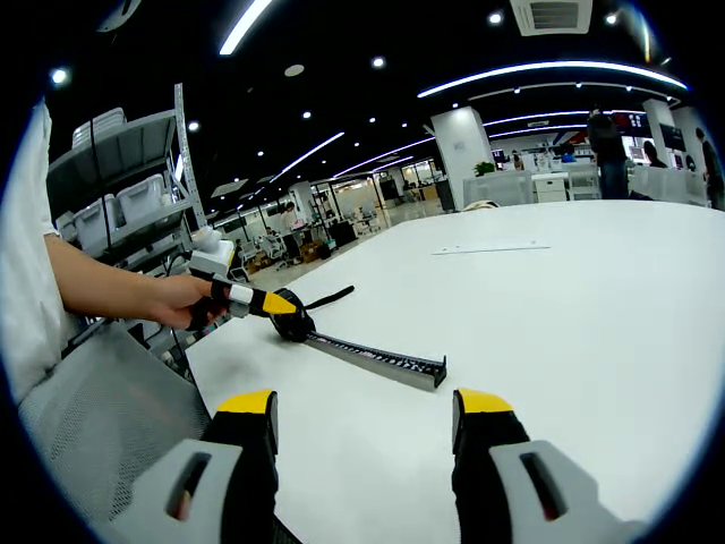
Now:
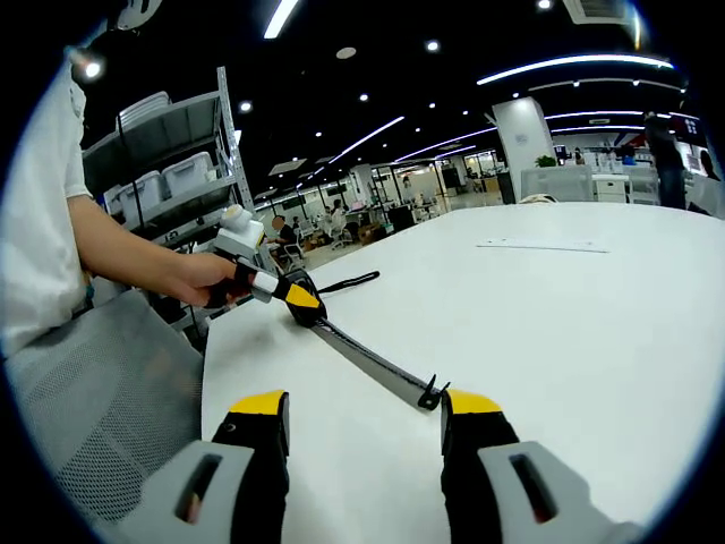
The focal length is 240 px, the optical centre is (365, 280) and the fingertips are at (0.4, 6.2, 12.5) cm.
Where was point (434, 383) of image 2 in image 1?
[446, 364]
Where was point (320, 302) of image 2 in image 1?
[300, 311]
